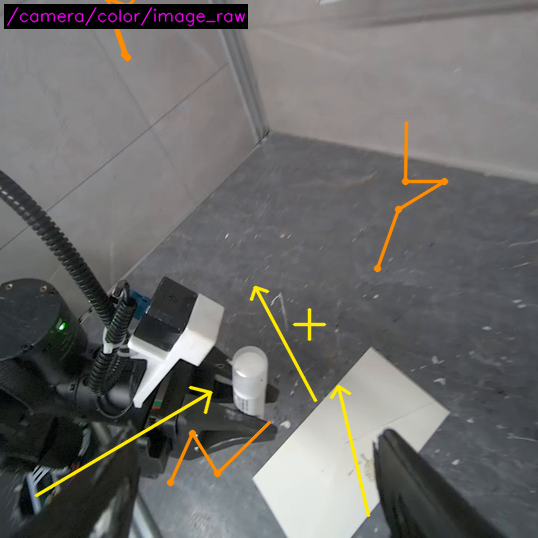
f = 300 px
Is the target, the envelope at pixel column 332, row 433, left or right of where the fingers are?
right

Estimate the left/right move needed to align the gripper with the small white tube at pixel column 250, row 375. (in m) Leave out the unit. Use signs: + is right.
-0.003

